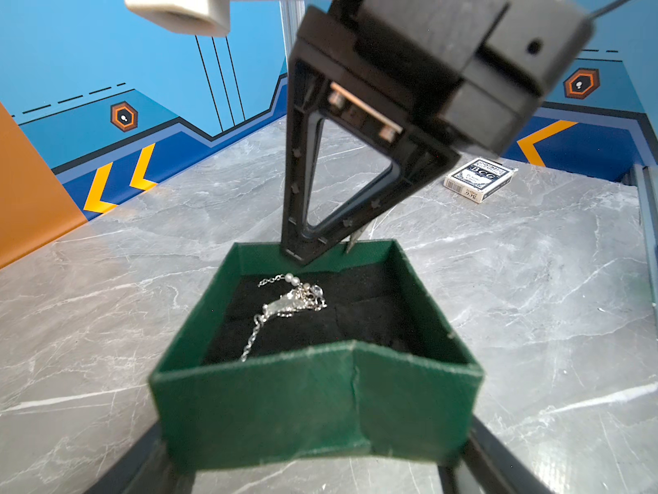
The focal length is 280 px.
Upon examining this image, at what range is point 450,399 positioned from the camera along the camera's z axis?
0.07m

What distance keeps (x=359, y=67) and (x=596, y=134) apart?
25.13 inches

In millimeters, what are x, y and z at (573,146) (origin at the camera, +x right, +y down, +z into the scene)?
(455, -175, 531)

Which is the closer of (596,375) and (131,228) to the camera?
(596,375)

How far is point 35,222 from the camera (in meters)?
0.42

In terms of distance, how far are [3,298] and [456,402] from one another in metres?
0.52

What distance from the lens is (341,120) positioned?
101 millimetres

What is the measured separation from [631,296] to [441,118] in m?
0.40

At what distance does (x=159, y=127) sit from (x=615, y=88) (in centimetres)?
80.1

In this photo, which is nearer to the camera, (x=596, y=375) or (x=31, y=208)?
(x=596, y=375)

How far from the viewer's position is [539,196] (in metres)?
0.44

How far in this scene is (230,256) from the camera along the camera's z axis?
125 mm

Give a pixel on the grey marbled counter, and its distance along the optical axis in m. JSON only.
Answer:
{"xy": [60, 342], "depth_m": 0.294}

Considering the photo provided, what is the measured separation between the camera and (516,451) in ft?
0.73

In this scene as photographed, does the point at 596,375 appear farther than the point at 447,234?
No

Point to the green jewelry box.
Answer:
(307, 406)

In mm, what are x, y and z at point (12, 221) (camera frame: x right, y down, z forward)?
(-478, -36, 397)

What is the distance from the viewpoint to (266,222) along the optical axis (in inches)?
16.78

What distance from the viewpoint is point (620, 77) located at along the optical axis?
45.5cm

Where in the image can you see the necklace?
(291,301)
